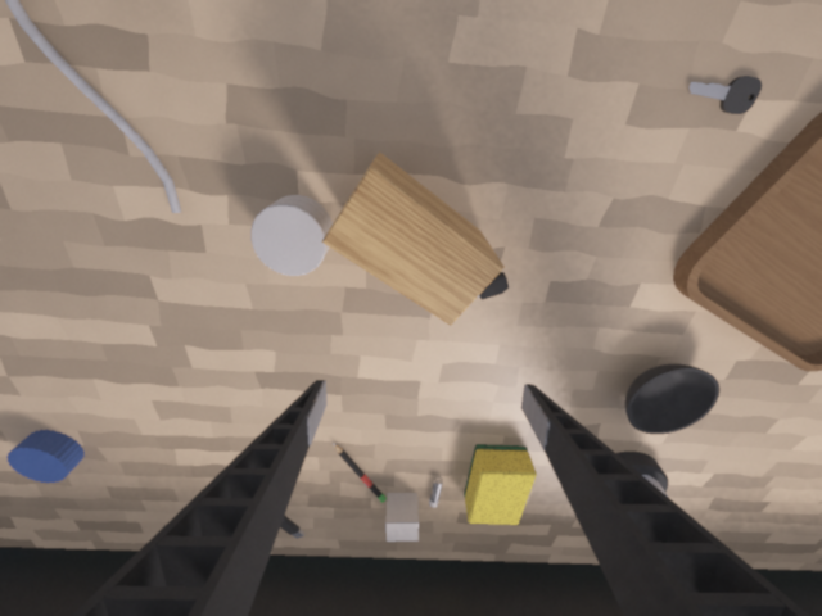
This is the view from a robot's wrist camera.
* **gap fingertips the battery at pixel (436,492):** 29 cm
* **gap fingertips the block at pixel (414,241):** 8 cm
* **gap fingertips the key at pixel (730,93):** 27 cm
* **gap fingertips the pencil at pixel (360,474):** 27 cm
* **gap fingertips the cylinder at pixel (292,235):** 14 cm
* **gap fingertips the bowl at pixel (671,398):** 30 cm
